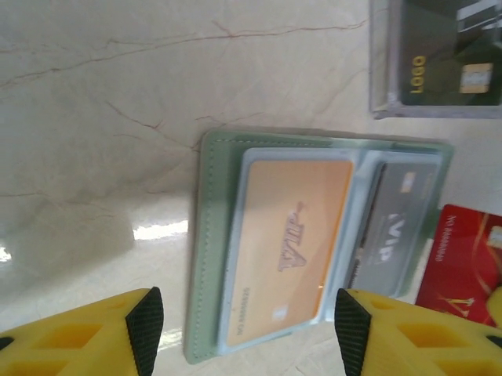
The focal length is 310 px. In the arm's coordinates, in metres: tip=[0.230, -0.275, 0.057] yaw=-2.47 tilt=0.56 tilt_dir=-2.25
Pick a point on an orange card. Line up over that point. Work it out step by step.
Orange card: at (294, 243)
Where the gripper would land: (201, 253)
Error right in the picture: about 0.040 m
Error up in the picture: about -0.003 m
Picture right, in the arm's axes = (cos(yaw), sin(yaw)) = (cos(-2.47), sin(-2.47)) = (-0.783, -0.622)
Picture up, in the arm's axes = (-sin(yaw), cos(yaw)) = (0.622, -0.783)
Move = error right * picture right + error up * picture up = 0.040 * (-0.783, -0.622) + (-0.003) * (0.622, -0.783) = (-0.033, -0.023) m
Target = tip + move = (0.230, -0.275) + (-0.033, -0.023) = (0.197, -0.298) m
Length of the move = sqrt((-0.033)^2 + (-0.023)^2) = 0.040 m
Lined up before moving (within 0.02 m)? 0.040 >= 0.02, so no
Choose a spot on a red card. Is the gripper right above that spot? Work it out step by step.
Red card: at (471, 262)
Where the gripper would land: (201, 253)
Error right in the picture: about 0.136 m
Error up in the picture: about -0.029 m
Picture right, in the arm's axes = (cos(yaw), sin(yaw)) = (cos(-2.47), sin(-2.47)) = (-0.783, -0.622)
Picture up, in the arm's axes = (-sin(yaw), cos(yaw)) = (0.622, -0.783)
Move = error right * picture right + error up * picture up = 0.136 * (-0.783, -0.622) + (-0.029) * (0.622, -0.783) = (-0.125, -0.062) m
Target = tip + move = (0.230, -0.275) + (-0.125, -0.062) = (0.105, -0.337) m
Length of the move = sqrt((-0.125)^2 + (-0.062)^2) = 0.140 m
Lined up (within 0.02 m)? 0.140 >= 0.02, so no
